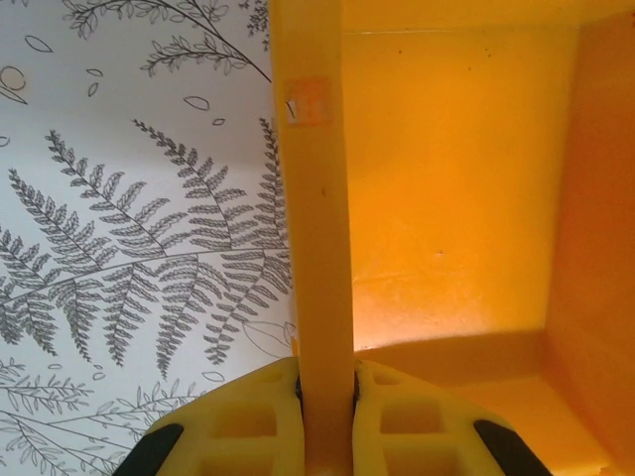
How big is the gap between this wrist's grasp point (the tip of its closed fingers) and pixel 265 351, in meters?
0.074

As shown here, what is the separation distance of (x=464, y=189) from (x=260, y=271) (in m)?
0.086

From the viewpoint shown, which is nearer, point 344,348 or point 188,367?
point 344,348

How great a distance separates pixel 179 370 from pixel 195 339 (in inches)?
0.64

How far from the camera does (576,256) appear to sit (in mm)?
153

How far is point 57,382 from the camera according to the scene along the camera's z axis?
0.157 metres

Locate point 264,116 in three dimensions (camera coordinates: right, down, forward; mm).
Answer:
(-20, -43, 136)

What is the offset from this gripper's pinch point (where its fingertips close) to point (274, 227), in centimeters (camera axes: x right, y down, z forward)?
(-2.0, -3.9, 5.4)

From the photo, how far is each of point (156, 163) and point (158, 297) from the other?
0.052m

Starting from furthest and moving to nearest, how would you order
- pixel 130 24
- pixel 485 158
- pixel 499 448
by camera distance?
pixel 485 158, pixel 130 24, pixel 499 448

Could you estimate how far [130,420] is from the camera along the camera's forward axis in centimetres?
16.5

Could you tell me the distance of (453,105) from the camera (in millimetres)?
141

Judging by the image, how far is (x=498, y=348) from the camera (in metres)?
0.172

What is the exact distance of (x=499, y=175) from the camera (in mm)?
151

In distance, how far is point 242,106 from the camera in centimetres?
13.5

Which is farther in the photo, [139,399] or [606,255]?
[139,399]

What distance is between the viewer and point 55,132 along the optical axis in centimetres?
13.1

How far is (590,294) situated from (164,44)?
18.1 centimetres

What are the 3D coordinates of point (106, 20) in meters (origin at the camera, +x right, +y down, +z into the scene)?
(-0.069, -0.070, 0.123)

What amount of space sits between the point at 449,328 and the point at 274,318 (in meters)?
0.076

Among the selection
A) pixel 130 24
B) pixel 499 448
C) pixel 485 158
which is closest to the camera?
pixel 499 448

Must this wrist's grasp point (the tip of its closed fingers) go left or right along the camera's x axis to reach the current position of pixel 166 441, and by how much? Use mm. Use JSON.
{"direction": "left", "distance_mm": 25}

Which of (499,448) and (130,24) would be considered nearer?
(499,448)

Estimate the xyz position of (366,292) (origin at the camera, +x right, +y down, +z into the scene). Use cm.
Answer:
(1.8, 2.2, 15.7)

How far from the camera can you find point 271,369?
0.275 feet

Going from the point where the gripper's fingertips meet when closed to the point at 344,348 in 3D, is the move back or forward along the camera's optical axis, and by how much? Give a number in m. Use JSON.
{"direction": "back", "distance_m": 0.019}

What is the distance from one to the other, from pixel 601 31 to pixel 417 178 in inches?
3.10
